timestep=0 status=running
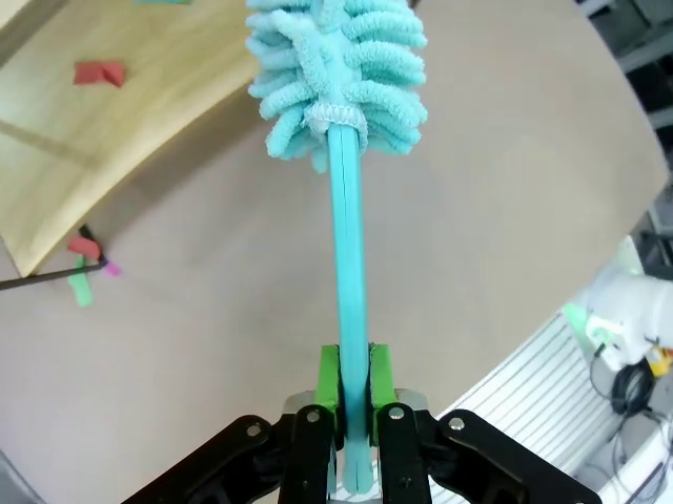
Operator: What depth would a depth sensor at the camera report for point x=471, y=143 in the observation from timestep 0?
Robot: 43.7 cm.
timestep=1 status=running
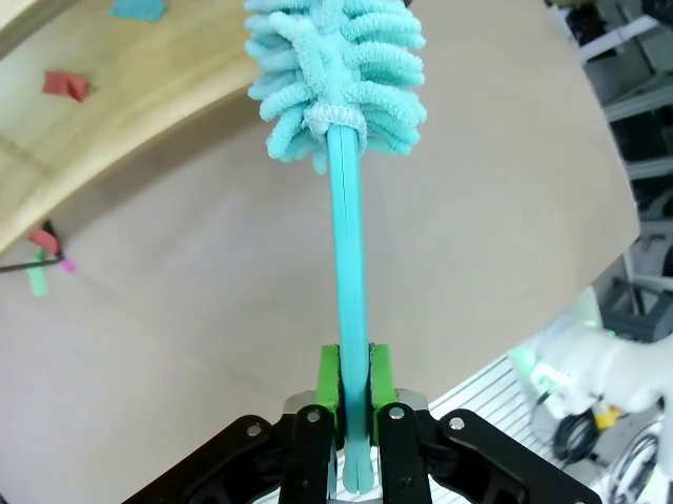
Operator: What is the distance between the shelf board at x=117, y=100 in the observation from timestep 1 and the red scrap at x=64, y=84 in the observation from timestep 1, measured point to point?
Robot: 5.7 cm.
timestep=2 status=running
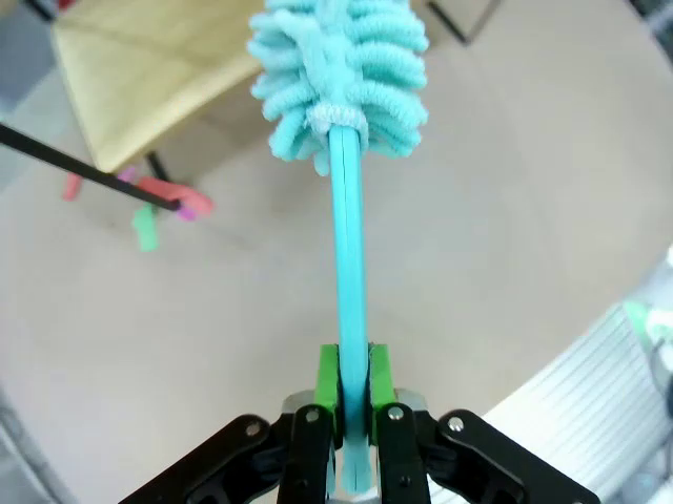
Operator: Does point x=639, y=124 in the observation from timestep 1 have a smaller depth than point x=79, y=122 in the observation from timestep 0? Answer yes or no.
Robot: No.
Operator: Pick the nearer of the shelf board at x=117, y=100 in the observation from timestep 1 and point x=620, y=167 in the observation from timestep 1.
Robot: The shelf board at x=117, y=100 in the observation from timestep 1.
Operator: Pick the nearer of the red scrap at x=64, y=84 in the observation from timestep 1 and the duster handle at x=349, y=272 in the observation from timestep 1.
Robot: The duster handle.
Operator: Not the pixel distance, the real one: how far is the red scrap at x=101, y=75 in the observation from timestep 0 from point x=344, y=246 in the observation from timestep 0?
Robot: 25.3 cm.
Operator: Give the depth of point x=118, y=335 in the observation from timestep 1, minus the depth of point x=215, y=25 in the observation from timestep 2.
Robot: 15.0 cm.
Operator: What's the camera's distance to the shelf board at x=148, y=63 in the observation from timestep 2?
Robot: 23.9 cm.
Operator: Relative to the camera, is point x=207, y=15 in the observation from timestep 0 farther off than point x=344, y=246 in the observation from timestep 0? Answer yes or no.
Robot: Yes.
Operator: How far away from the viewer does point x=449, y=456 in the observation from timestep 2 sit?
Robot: 9.5 cm.
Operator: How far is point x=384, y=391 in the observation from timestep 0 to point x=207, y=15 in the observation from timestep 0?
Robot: 28.0 cm.
